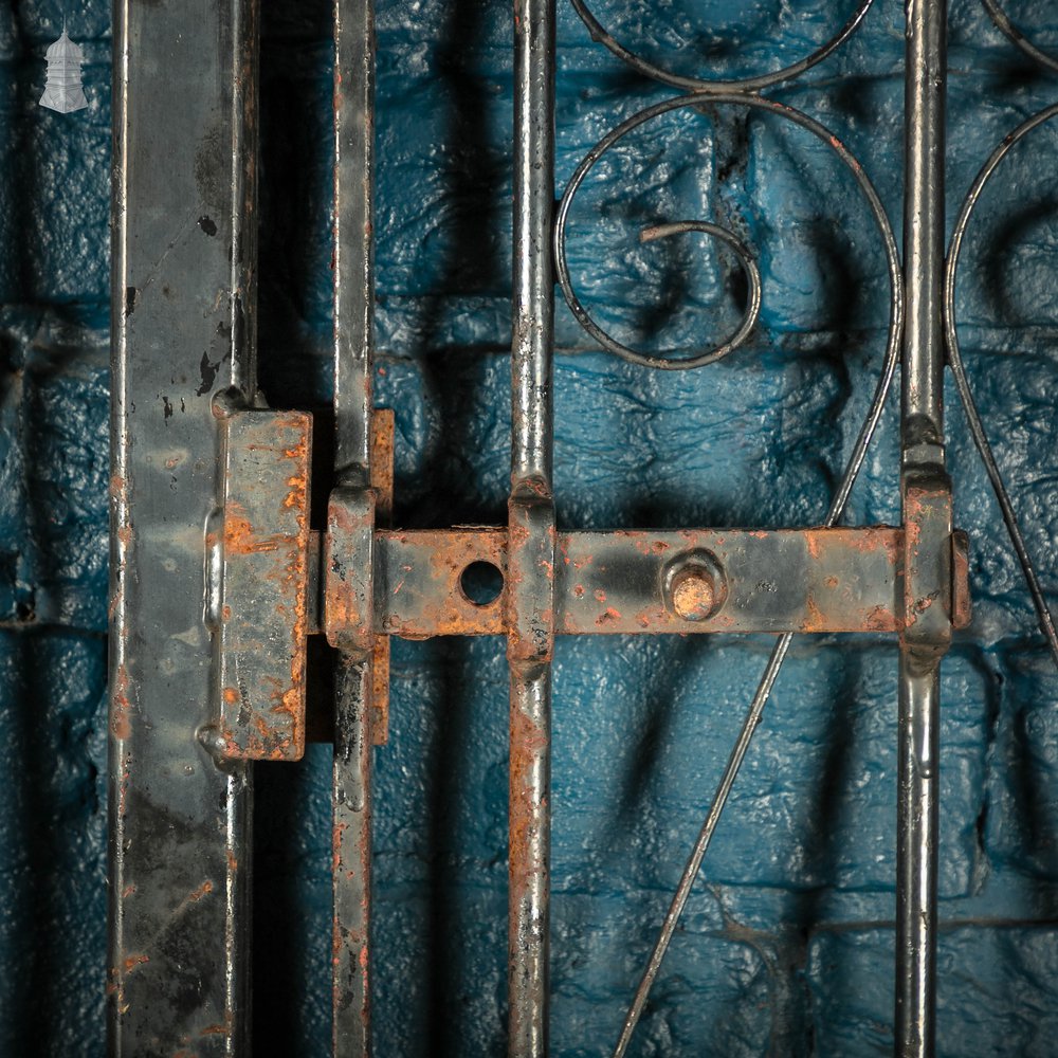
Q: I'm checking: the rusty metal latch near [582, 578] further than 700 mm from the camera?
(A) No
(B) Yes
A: A
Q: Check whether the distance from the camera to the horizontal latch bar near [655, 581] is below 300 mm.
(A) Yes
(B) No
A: B
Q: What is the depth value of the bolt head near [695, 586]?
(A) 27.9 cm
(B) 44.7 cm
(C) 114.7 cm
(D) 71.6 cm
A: B
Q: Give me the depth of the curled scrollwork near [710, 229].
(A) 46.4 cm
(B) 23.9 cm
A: A
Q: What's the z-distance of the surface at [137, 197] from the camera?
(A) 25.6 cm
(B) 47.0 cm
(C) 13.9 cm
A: B
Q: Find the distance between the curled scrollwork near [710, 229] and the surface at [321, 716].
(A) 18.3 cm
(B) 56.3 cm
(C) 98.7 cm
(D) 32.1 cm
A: A
